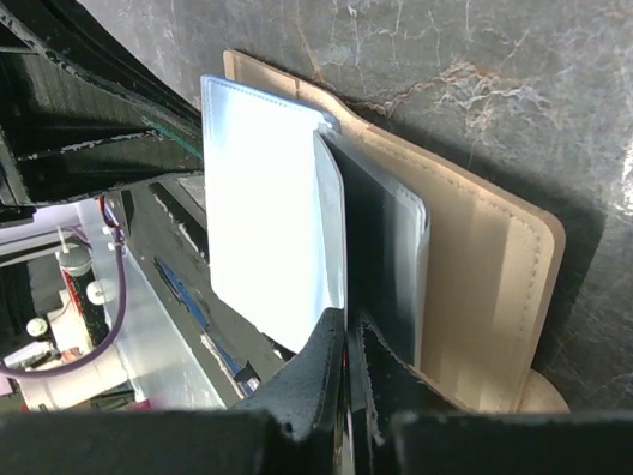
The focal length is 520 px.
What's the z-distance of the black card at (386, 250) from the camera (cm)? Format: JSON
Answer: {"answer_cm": 13.1}
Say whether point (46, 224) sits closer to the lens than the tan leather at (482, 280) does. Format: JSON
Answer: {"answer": false}
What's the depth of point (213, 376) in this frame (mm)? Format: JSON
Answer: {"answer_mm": 367}
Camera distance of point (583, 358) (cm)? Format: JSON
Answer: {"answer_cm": 10.2}
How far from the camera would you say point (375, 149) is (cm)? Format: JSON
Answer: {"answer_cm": 13.8}
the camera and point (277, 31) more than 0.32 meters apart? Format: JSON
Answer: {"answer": false}
